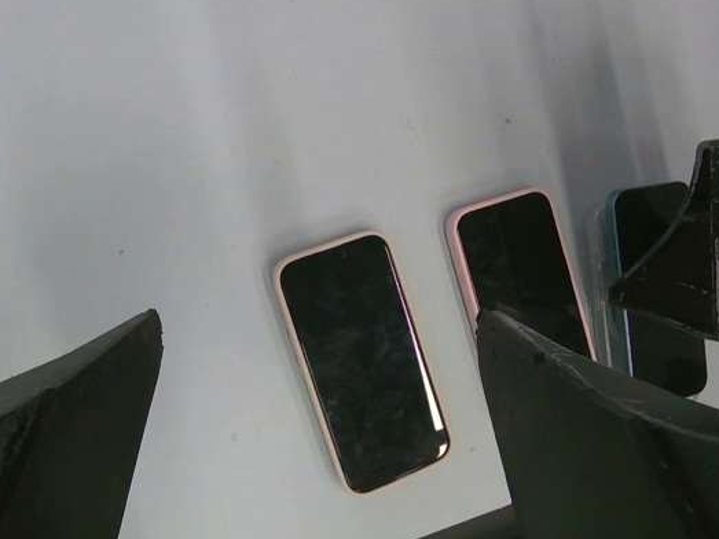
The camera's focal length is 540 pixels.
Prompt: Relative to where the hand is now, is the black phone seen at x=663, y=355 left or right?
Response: Going by the photo, right.

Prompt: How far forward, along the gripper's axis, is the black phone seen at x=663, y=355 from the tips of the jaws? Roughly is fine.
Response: 10cm or so.

